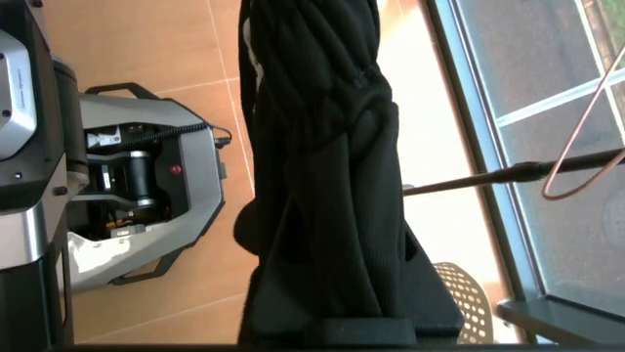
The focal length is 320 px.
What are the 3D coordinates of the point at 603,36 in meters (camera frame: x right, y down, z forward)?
(0.816, -0.392, 0.862)

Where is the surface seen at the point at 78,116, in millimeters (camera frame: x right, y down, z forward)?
(-335, -87, 450)

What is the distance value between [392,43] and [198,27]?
0.820m

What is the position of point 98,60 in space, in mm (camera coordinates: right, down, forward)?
(-811, -449, 1191)

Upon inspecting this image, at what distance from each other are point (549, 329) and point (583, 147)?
2.028 feet

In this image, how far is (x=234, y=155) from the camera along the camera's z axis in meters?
1.236

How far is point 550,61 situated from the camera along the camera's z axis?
103.3 cm

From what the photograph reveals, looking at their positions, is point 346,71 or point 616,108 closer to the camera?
point 346,71

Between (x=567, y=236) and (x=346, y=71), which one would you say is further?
(x=567, y=236)

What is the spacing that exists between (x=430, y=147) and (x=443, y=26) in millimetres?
533

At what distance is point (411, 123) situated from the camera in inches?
52.70

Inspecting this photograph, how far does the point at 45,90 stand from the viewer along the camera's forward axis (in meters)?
0.350

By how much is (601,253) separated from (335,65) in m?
1.397

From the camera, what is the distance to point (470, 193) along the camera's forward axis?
4.396 feet

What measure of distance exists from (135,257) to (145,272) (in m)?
0.065

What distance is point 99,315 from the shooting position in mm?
1074

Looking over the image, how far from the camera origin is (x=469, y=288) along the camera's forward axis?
1.079 metres

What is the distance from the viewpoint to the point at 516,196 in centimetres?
130.0

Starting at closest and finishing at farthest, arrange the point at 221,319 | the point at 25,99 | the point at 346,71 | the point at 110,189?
the point at 346,71, the point at 25,99, the point at 110,189, the point at 221,319

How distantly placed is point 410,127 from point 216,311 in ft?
3.470

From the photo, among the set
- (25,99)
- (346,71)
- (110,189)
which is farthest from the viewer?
(110,189)

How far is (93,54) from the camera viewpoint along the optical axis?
46.87 inches

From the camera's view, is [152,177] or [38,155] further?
[152,177]
